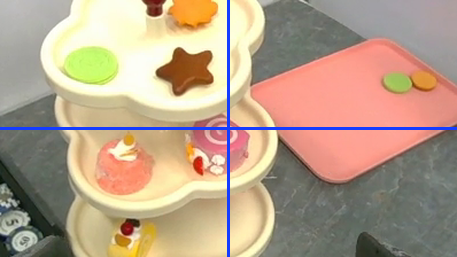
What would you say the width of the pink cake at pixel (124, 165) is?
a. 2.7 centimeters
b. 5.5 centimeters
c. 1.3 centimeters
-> b
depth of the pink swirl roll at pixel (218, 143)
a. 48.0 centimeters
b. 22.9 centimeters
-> a
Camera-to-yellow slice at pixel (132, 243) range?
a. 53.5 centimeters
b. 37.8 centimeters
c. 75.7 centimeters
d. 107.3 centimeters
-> a
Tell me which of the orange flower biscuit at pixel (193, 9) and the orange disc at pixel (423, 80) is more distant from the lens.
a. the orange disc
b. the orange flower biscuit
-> a
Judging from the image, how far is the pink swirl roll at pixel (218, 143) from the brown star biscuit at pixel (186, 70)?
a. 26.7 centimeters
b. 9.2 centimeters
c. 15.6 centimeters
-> b
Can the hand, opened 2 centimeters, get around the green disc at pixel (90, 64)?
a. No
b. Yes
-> a
